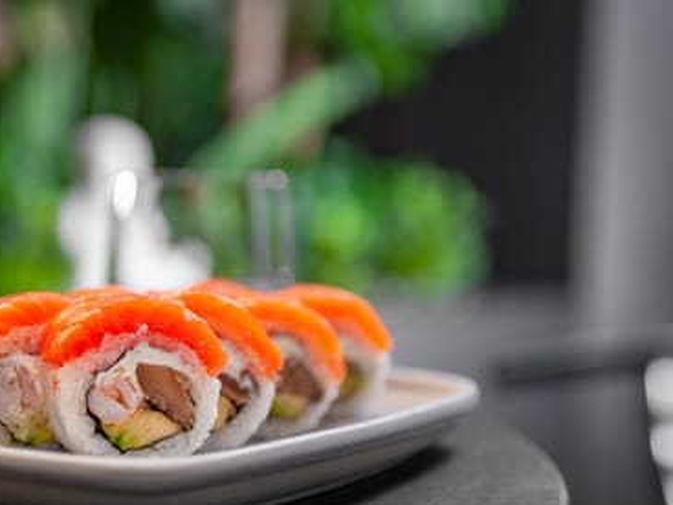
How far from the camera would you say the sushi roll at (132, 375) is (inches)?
21.2
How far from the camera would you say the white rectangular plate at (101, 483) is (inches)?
20.1
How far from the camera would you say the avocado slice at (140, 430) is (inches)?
21.3
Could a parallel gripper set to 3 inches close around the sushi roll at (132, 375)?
yes
